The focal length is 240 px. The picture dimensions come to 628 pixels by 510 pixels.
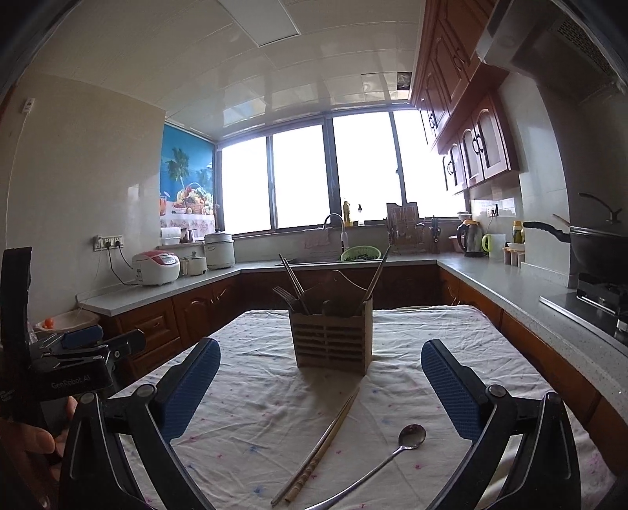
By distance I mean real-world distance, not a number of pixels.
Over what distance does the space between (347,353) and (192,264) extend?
1.52 m

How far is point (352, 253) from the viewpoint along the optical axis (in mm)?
1893

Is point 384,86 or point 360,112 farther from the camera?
point 360,112

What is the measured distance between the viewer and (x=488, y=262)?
3.693 ft

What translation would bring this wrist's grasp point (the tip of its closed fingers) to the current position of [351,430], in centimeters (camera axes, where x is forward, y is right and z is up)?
(14.3, 4.3, -18.0)

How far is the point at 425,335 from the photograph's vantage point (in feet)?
1.75

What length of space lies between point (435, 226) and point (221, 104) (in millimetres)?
2133

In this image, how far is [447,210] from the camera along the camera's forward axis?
6.586ft

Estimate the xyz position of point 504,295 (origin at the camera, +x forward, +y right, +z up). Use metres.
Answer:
(0.564, 0.555, -0.077)

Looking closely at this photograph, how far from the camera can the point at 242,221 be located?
2.58m

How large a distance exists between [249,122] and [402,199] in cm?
180.1

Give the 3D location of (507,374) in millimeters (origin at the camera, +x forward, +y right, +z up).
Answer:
(300, 333, -185)

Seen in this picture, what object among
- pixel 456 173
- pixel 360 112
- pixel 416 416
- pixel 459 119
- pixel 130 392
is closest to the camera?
pixel 416 416

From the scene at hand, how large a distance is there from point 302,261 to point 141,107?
2.00 metres

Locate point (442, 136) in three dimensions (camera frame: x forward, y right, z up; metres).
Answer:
(1.416, 0.909, 0.981)

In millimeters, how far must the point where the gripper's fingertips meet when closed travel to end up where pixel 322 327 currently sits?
307

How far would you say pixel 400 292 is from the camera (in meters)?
1.52

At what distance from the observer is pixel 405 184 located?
2.11 meters

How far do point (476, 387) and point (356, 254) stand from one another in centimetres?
184.8

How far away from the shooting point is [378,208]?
2195mm

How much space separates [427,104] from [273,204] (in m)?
1.78

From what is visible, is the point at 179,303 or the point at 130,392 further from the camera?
the point at 179,303

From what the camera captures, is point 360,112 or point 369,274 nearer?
point 369,274

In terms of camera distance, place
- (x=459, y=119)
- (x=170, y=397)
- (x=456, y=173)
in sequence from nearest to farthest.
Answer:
(x=170, y=397) → (x=459, y=119) → (x=456, y=173)

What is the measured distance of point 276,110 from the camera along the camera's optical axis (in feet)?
6.57

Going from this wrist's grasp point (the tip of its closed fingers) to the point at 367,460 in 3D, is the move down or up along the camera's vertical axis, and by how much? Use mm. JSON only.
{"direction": "down", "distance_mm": 187}

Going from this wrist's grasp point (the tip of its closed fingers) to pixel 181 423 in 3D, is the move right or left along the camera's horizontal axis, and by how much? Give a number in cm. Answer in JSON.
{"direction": "left", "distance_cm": 5.0}
